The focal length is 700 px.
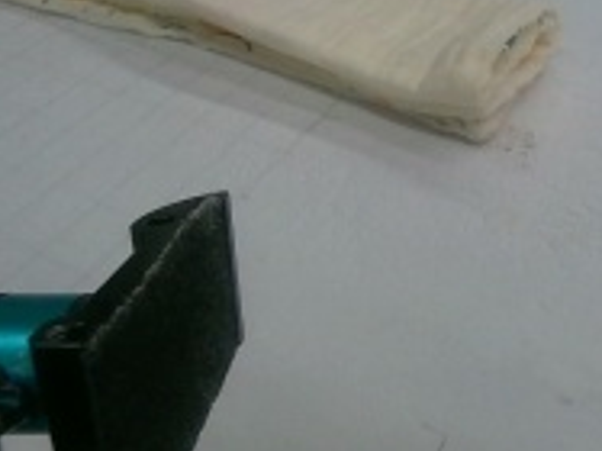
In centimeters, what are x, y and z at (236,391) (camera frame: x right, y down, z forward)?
(-1.5, 4.1, 18.1)

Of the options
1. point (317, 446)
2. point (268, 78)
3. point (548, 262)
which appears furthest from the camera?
point (268, 78)

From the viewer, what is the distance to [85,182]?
0.246 meters

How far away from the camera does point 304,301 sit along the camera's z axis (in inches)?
7.77

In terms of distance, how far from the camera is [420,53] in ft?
0.776

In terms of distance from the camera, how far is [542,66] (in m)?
0.254

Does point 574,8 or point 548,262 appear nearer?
point 548,262

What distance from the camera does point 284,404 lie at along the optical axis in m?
0.176

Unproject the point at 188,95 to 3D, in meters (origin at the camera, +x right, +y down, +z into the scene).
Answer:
(-0.041, -0.049, 0.274)

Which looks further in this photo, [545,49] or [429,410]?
[545,49]

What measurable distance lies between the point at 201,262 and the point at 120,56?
0.225 metres

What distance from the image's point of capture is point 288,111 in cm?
26.0

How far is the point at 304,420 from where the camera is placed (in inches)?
6.79

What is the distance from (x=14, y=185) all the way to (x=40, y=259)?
0.039 metres

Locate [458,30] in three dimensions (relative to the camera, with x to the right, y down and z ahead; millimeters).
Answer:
(57, -70, 244)

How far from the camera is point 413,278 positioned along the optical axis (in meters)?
0.197

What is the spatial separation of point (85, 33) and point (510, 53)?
185 millimetres

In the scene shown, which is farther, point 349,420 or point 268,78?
point 268,78

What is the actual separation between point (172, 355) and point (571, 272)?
0.139 metres

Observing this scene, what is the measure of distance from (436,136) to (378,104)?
2.8cm

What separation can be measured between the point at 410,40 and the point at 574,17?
0.089 meters

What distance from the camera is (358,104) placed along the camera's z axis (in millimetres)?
256

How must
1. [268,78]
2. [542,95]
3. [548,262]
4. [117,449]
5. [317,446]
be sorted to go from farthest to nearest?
[268,78], [542,95], [548,262], [317,446], [117,449]
